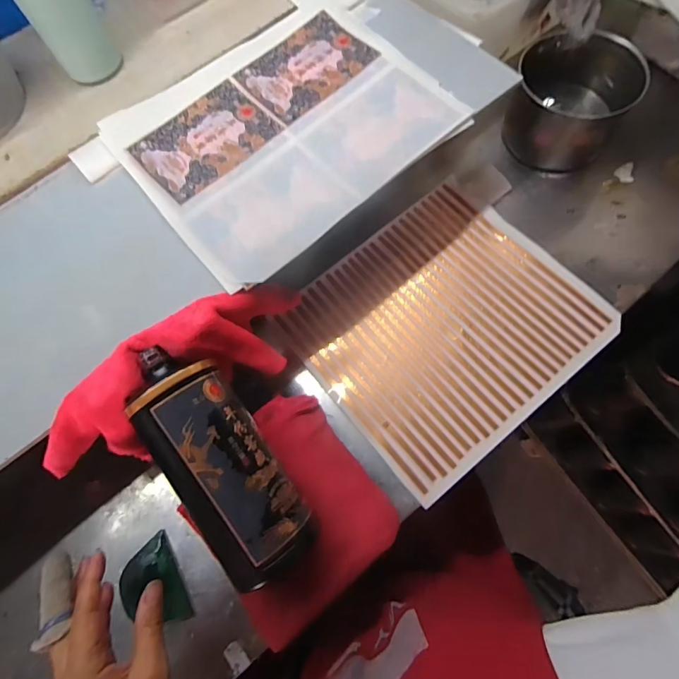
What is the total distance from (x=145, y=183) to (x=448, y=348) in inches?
14.20

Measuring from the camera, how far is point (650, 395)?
20.84 inches

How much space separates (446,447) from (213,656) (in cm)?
29.3

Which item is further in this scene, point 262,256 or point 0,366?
point 0,366

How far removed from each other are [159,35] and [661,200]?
0.641m

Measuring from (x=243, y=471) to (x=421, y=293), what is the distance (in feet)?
0.950

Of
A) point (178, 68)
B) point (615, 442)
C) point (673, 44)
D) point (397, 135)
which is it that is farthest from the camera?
point (615, 442)

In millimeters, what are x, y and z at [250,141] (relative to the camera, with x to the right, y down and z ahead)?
(-92, -204, 429)

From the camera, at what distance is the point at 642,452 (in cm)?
68.2

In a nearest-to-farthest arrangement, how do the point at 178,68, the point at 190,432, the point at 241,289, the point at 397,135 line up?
1. the point at 190,432
2. the point at 241,289
3. the point at 397,135
4. the point at 178,68

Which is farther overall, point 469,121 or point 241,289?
point 469,121

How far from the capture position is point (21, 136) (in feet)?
1.470

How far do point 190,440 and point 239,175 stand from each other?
0.262m

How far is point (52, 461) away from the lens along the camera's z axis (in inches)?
13.98

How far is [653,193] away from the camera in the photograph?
0.522 meters

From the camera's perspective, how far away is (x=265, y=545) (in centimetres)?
29.8

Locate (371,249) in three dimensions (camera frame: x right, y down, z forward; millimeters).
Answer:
(40, -111, 513)

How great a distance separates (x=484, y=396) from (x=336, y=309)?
0.192 metres

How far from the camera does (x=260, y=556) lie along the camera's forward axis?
297mm

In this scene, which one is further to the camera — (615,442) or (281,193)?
(615,442)

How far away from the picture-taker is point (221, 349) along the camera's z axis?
0.355m

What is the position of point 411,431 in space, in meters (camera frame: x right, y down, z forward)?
(0.075, 0.096, 0.435)

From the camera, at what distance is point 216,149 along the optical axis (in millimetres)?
427
